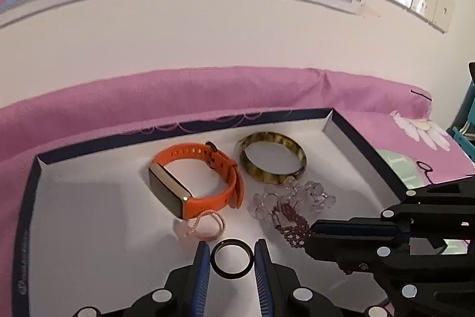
1. Work out how far the orange watch located at (168,189) is from the camera's viewpoint. (in m) Format: JSON
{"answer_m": 0.160}
2. Measure the width of the orange watch located at (168,189) from the image. (in m) Format: JSON
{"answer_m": 0.066}
